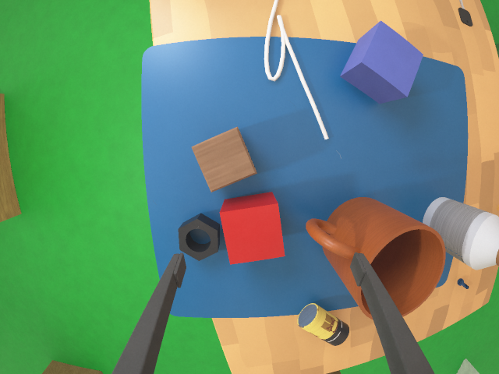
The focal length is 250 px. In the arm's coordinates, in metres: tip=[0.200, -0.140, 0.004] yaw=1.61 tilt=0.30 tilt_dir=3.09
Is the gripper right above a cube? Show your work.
Cube: pixel (252, 227)
Spot straight below the gripper: (262, 225)
Error right in the picture ~ -0.009 m
Error up in the picture ~ -0.002 m
Picture right, in the arm's axes = (cos(yaw), sin(yaw)) = (cos(1.61), sin(1.61)) = (-0.039, 0.999)
Picture up, in the arm's axes = (-sin(yaw), cos(yaw)) = (-0.999, -0.039)
Move = error right * picture right + error up * picture up = -0.009 * (-0.039, 0.999) + (-0.002) * (-0.999, -0.039) = (0.002, -0.009) m
Target = tip + move = (0.200, -0.140) + (0.002, -0.009) = (0.202, -0.149) m
Length of the move = sqrt(0.002**2 + (-0.009)**2) = 0.009 m
Lined up (within 0.02 m)? 0.009 < 0.02, so yes
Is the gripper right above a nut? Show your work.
Nut: pixel (195, 246)
Spot straight below the gripper: (262, 225)
Error right in the picture ~ -0.065 m
Error up in the picture ~ -0.036 m
Picture right, in the arm's axes = (cos(yaw), sin(yaw)) = (cos(1.61), sin(1.61)) = (-0.039, 0.999)
Picture up, in the arm's axes = (-sin(yaw), cos(yaw)) = (-0.999, -0.039)
Move = error right * picture right + error up * picture up = -0.065 * (-0.039, 0.999) + (-0.036) * (-0.999, -0.039) = (0.038, -0.064) m
Target = tip + move = (0.200, -0.140) + (0.038, -0.064) = (0.238, -0.204) m
Length of the move = sqrt(0.038**2 + (-0.064)**2) = 0.074 m
Lined up (within 0.02 m)? 0.074 >= 0.02, so no
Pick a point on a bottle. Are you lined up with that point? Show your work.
Bottle: pixel (465, 231)
Spot straight below the gripper: (262, 225)
Error right in the picture ~ 0.206 m
Error up in the picture ~ -0.007 m
Picture right, in the arm's axes = (cos(yaw), sin(yaw)) = (cos(1.61), sin(1.61)) = (-0.039, 0.999)
Picture up, in the arm's axes = (-sin(yaw), cos(yaw)) = (-0.999, -0.039)
Move = error right * picture right + error up * picture up = 0.206 * (-0.039, 0.999) + (-0.007) * (-0.999, -0.039) = (-0.001, 0.206) m
Target = tip + move = (0.200, -0.140) + (-0.001, 0.206) = (0.199, 0.066) m
Length of the move = sqrt((-0.001)**2 + 0.206**2) = 0.206 m
Lined up (within 0.02 m)? 0.206 >= 0.02, so no
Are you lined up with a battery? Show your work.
Battery: pixel (323, 324)
Spot straight below the gripper: (262, 225)
Error right in the picture ~ 0.072 m
Error up in the picture ~ -0.126 m
Picture right, in the arm's axes = (cos(yaw), sin(yaw)) = (cos(1.61), sin(1.61)) = (-0.039, 0.999)
Picture up, in the arm's axes = (-sin(yaw), cos(yaw)) = (-0.999, -0.039)
Move = error right * picture right + error up * picture up = 0.072 * (-0.039, 0.999) + (-0.126) * (-0.999, -0.039) = (0.123, 0.077) m
Target = tip + move = (0.200, -0.140) + (0.123, 0.077) = (0.323, -0.063) m
Length of the move = sqrt(0.123**2 + 0.077**2) = 0.145 m
Lined up (within 0.02 m)? 0.145 >= 0.02, so no
